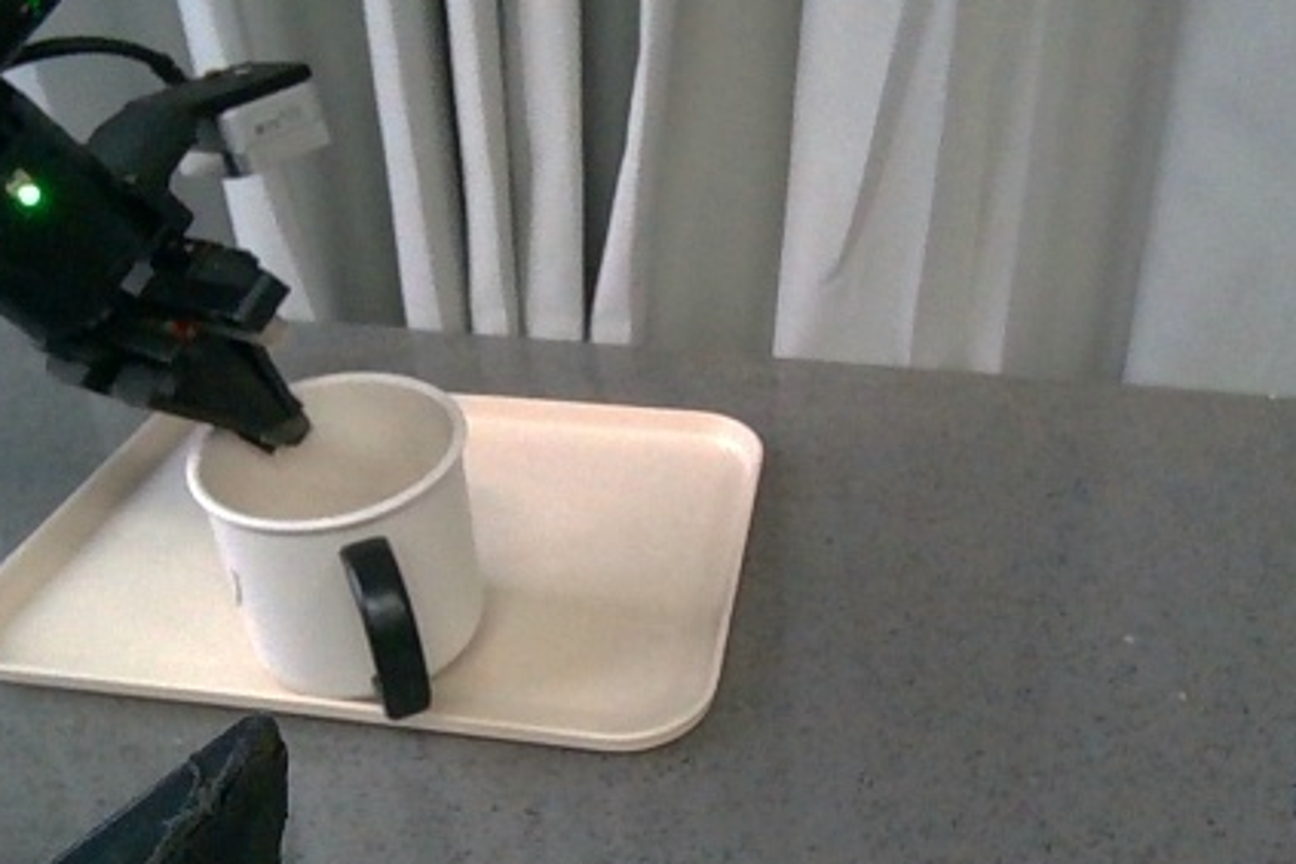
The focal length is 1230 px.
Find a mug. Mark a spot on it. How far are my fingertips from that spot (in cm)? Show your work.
Where the fingertips would meet: at (789, 757), depth ~ 10.0 cm
Mug: at (341, 528), depth ~ 40.1 cm
Ahead = object depth - fingertip depth = 40.1 - 10.0 = 30.1 cm
Right of the fingertips ~ -12.3 cm
Down from the fingertips ~ -0.8 cm
Straight-line distance = sqrt(ahead**2 + right**2 + down**2) = sqrt(30.1**2 + (-12.3)**2 + (-0.8)**2) = 32.5 cm
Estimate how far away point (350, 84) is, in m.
0.667
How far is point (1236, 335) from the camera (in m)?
0.614
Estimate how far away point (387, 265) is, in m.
0.726
